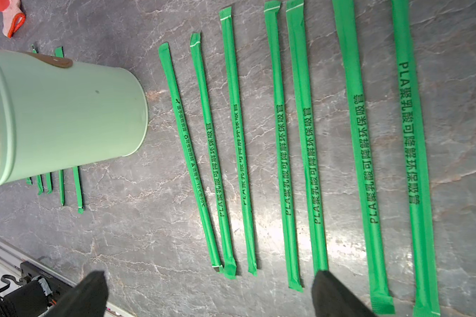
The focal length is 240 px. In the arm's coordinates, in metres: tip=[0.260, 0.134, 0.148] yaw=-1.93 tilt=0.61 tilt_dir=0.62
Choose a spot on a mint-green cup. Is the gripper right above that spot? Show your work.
Mint-green cup: at (53, 117)
Spot straight below the gripper: (285, 193)
Gap right in the picture: about -0.166 m
Gap up in the picture: about 0.060 m
Picture right, in the arm's axes = (cos(yaw), sin(yaw)) = (cos(-1.93), sin(-1.93)) = (-0.352, -0.936)
Picture up, in the arm's axes = (-sin(yaw), cos(yaw)) = (0.936, -0.352)
Move = gap right * picture right + gap up * picture up = -0.166 * (-0.352, -0.936) + 0.060 * (0.936, -0.352) = (0.115, 0.134) m
New position = tip + move = (0.260, 0.134) + (0.115, 0.134) = (0.375, 0.268) m
Length of the move = sqrt(0.115^2 + 0.134^2) = 0.177 m
Lined up (within 0.02 m)? 0.177 >= 0.02, so no
